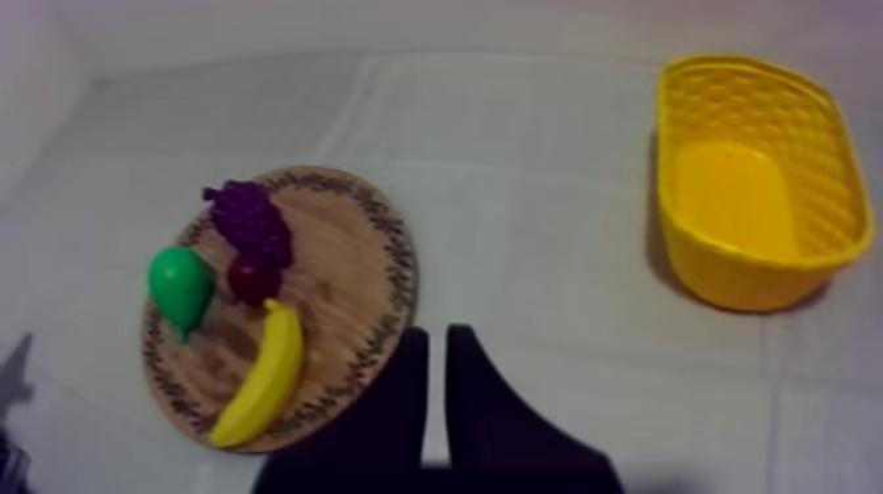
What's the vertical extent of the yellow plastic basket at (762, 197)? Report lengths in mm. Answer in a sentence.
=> Its top is 103 mm up.
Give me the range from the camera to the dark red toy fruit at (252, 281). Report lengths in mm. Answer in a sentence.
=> That's 438 mm.
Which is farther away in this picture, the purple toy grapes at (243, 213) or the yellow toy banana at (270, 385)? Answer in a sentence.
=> It would be the purple toy grapes.
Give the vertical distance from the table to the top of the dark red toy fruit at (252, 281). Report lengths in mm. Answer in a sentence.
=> It reaches 45 mm.
